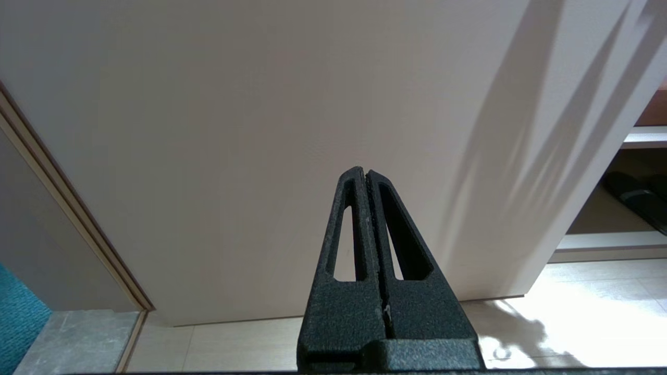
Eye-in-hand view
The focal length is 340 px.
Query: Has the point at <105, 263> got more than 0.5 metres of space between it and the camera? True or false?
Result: True.
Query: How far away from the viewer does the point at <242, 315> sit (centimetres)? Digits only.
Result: 84.4
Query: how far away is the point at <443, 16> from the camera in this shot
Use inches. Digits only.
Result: 17.0
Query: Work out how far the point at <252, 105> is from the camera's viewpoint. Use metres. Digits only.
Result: 0.488
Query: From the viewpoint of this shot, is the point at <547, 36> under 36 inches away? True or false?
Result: True.
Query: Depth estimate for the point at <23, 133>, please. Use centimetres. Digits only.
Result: 48.9
